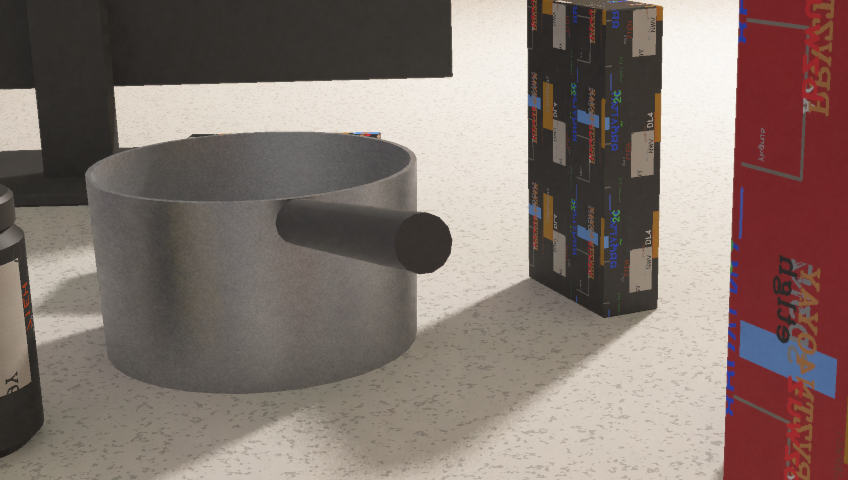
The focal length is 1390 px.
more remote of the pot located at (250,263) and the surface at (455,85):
the surface at (455,85)
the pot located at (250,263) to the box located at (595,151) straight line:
20.5 centimetres
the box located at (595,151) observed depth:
74.2 centimetres
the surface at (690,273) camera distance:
83.4 centimetres
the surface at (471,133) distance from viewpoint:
126.7 centimetres
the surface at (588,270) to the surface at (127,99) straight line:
85.8 centimetres
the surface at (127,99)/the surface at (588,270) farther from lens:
the surface at (127,99)
